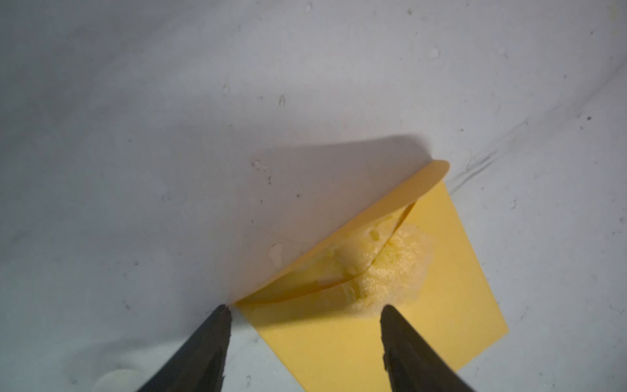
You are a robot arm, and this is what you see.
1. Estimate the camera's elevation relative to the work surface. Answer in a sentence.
It's 9.2 centimetres up.
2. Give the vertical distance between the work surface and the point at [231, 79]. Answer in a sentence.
Its height is 0.0 centimetres.
